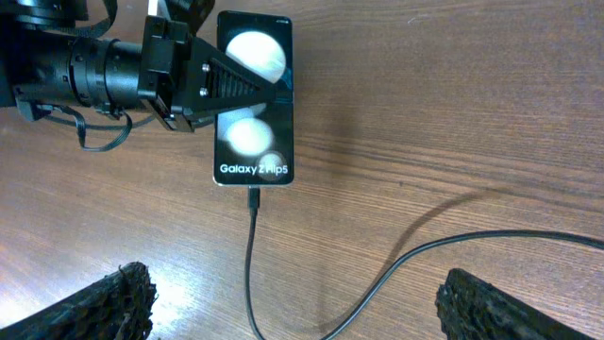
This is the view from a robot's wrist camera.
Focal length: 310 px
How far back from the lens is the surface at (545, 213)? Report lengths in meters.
0.222
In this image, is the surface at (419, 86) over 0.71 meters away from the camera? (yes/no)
no
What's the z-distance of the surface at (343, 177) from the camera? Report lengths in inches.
11.7
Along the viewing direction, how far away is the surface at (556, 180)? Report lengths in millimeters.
224
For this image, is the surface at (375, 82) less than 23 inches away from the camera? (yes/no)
yes
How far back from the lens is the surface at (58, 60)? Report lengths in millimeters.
204
